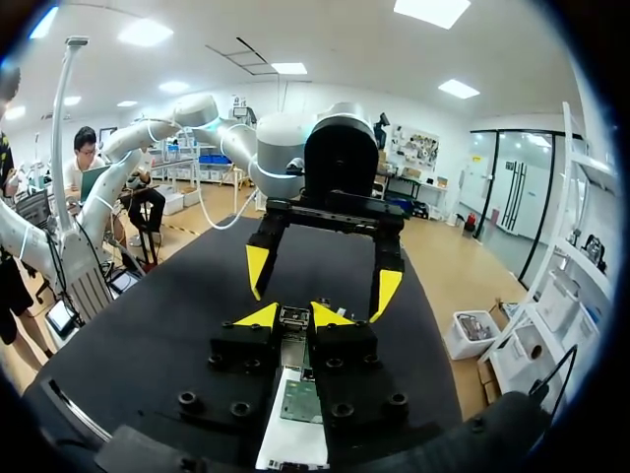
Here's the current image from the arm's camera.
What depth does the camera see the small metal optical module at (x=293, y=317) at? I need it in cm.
about 9.9 cm
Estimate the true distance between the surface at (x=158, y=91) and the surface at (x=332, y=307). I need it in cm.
about 577.2 cm
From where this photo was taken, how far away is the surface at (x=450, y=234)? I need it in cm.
about 301.5 cm
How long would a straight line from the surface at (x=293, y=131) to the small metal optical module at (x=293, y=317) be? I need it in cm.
about 29.6 cm
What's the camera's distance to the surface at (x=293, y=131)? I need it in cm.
about 31.3 cm
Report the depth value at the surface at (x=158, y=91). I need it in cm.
about 330.7 cm
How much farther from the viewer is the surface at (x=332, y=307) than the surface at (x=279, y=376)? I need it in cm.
about 15.4 cm
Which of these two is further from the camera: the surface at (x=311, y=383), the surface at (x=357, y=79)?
the surface at (x=357, y=79)
